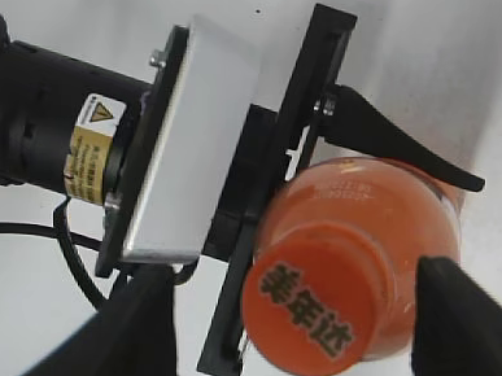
### In the horizontal range covered by the label at column 101, row 113 and the orange cap at column 315, row 289, is the orange cap at column 315, row 289 at the right or left end?
right

### In a pixel editor, which arrow, left or right, would you hold to drag a marker placed on the label at column 101, row 113 over to the orange cap at column 315, row 289?
right

